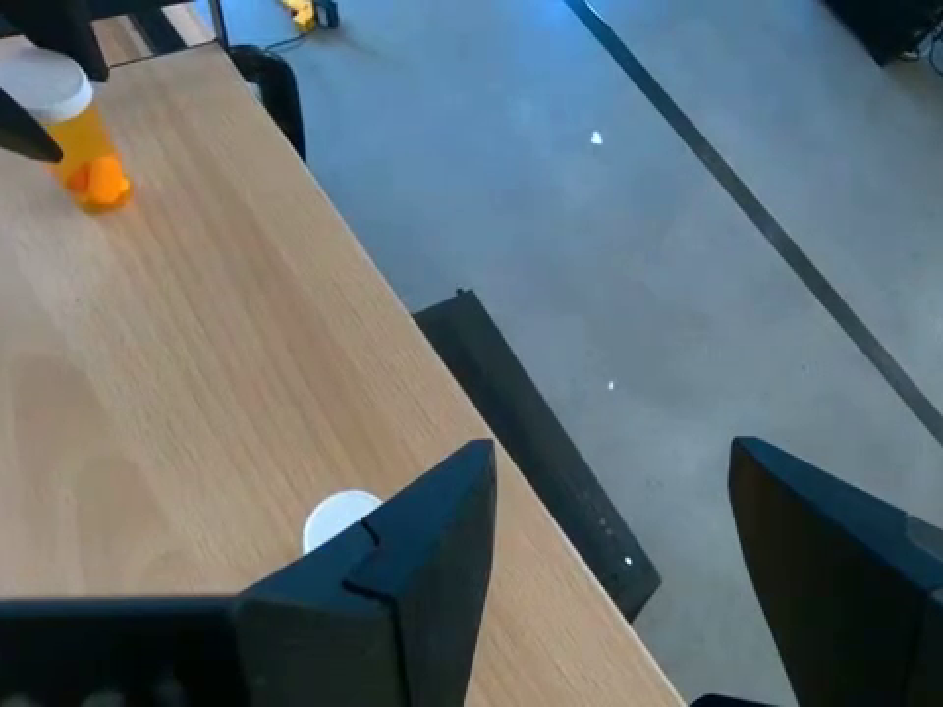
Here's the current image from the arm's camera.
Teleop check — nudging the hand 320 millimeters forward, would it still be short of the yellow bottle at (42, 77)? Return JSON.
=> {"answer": false}
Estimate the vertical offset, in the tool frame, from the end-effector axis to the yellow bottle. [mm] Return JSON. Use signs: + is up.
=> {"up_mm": 68}
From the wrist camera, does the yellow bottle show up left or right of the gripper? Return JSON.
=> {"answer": "left"}
